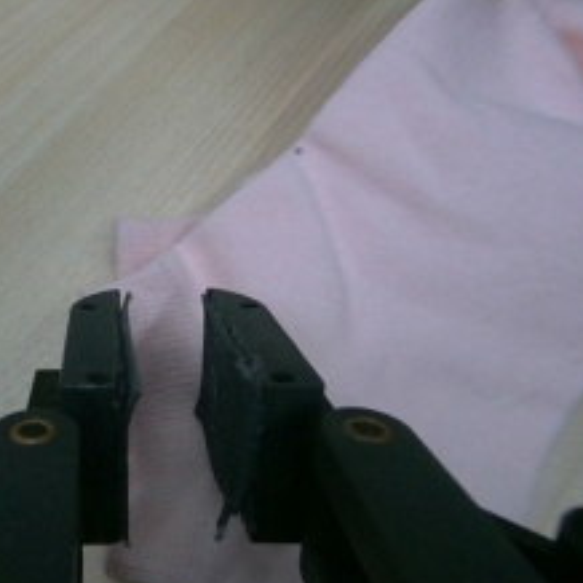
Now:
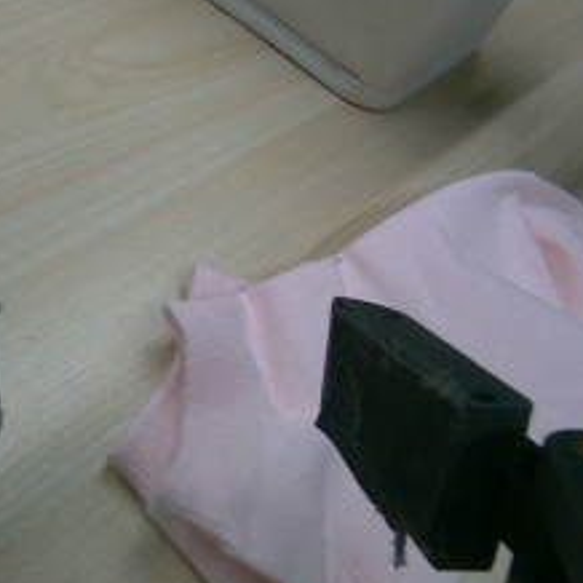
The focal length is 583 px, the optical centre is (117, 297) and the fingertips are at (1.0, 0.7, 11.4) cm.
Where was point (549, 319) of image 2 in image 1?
out of view
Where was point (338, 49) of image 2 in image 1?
out of view
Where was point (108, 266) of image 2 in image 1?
[12, 232]
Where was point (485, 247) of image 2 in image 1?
[491, 70]
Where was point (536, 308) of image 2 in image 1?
[573, 140]
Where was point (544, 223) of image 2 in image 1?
[567, 9]
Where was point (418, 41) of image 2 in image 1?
out of view
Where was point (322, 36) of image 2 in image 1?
out of view
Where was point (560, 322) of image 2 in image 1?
out of view
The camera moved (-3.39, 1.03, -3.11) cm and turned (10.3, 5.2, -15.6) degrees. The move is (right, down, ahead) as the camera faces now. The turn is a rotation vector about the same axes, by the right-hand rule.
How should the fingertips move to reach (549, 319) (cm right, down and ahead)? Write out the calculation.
Match in image 1: out of view, so can't triangulate
Depth by eye ≈ 17.2 cm
Right of the camera ≈ 12.9 cm
Down from the camera ≈ 0.7 cm
Offset = (right, down, depth) - fingertips = (12.9, 0.7, 17.2) - (1.0, 0.7, 11.4) = (11.9, 0.0, 5.8) cm
Is that point where the fingertips would close? no
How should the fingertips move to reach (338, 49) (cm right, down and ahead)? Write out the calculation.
Match in image 1: out of view, so can't triangulate
Depth by eye ≈ 22.7 cm
Right of the camera = (x - centre x) × depth / focal length = (338 - 117) × 22.7 / 583 = 8.6 cm
Down from the camera = (y - centre y) × depth / focal length = (49 - 297) × 22.7 / 583 = -9.7 cm
Offset = (right, down, depth) - fingertips = (8.6, -9.7, 22.7) - (1.0, 0.7, 11.4) = (7.6, -10.4, 11.3) cm
Is that point where the fingertips would close? no
